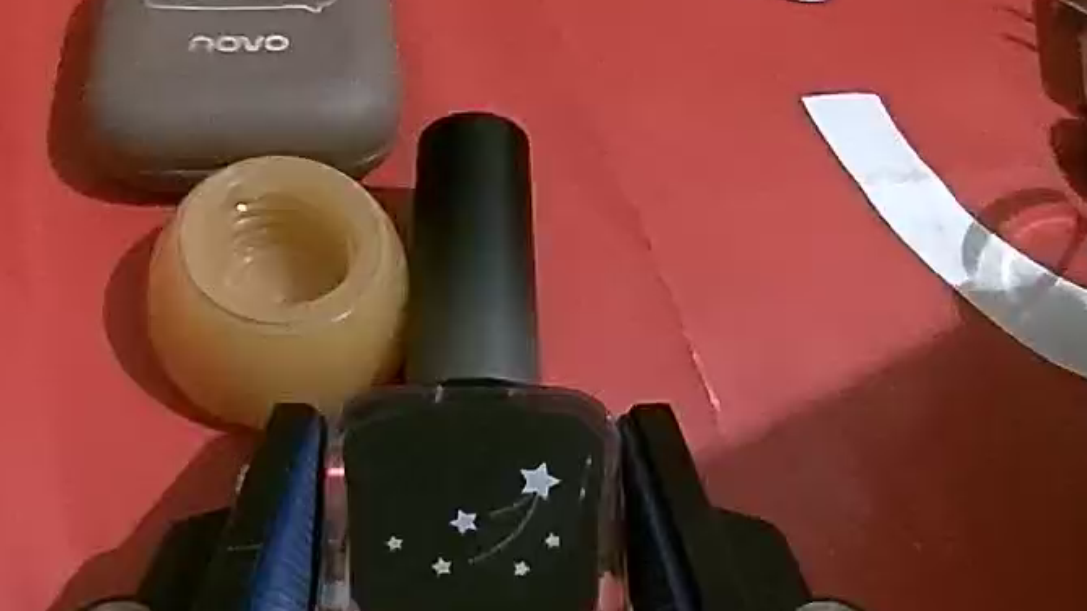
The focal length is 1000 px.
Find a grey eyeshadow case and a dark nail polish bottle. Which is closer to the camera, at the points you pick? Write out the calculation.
Grey eyeshadow case: at (234, 39), depth ≈ 14.6 cm
Dark nail polish bottle: at (470, 494), depth ≈ 10.7 cm
Depths: 10.7 < 14.6
Closer: dark nail polish bottle
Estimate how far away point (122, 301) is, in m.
0.14
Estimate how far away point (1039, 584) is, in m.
0.13
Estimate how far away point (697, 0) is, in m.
0.20
